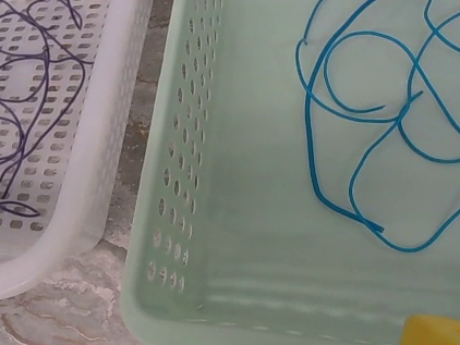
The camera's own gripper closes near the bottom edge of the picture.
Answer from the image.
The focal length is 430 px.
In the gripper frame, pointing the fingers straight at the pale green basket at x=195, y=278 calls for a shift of 0.5 cm to the right and 8.1 cm down.
